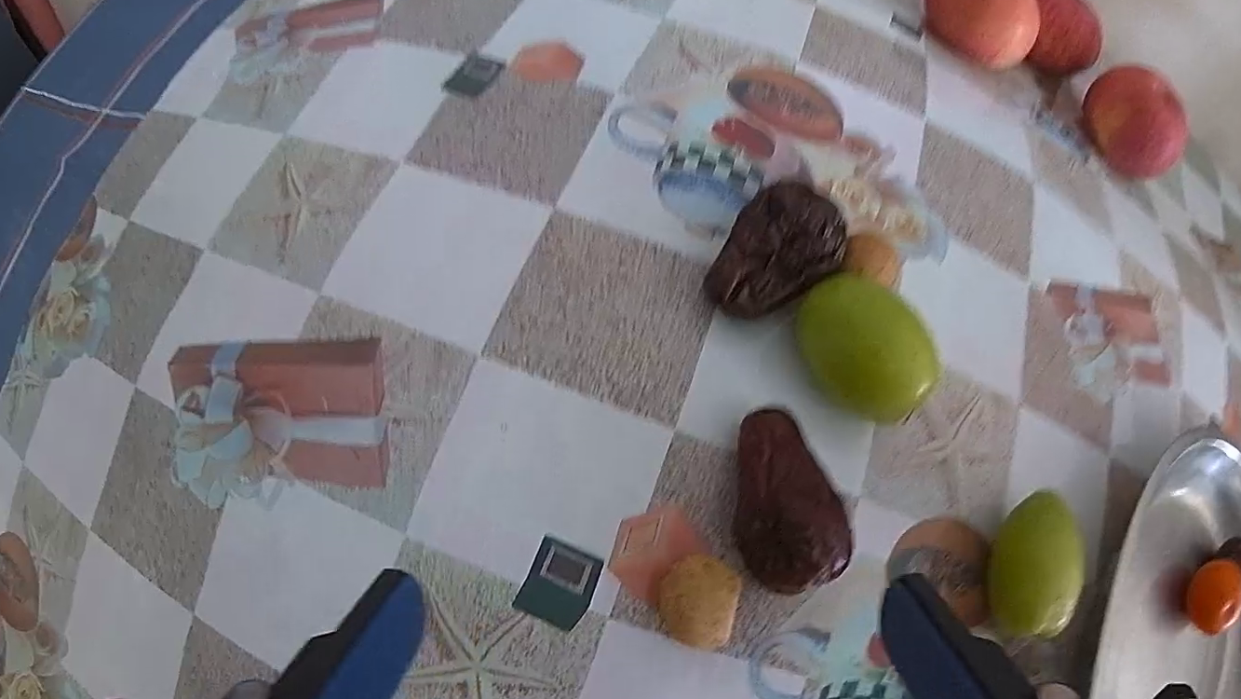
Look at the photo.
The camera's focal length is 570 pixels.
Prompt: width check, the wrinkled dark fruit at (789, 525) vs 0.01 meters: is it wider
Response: yes

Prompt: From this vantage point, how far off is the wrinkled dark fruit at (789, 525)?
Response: It's about 0.148 meters away.

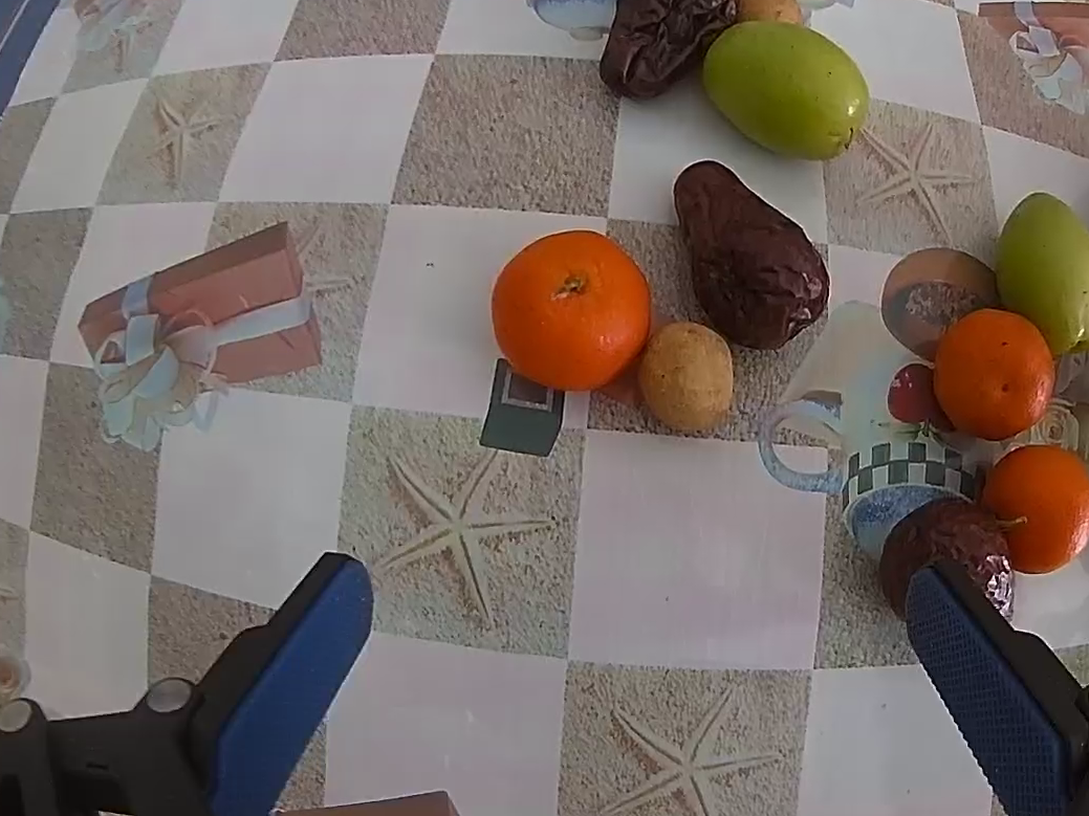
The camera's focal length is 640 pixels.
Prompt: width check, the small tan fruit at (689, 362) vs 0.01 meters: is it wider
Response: yes

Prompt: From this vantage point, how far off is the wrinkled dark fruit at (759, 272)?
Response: It's about 0.151 meters away.

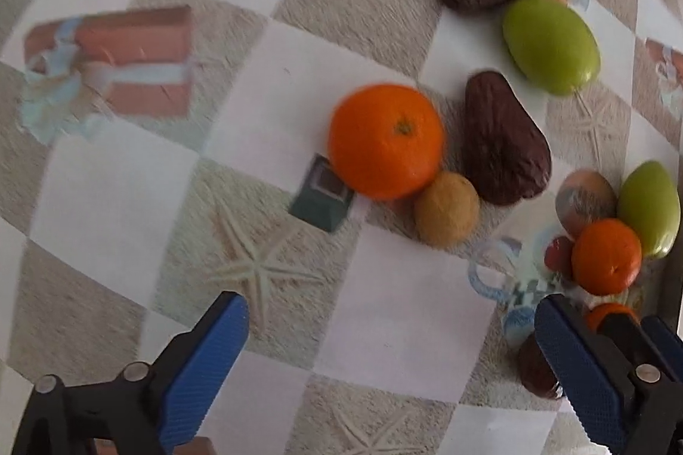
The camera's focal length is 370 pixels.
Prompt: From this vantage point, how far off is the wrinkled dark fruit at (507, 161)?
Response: It's about 0.126 meters away.

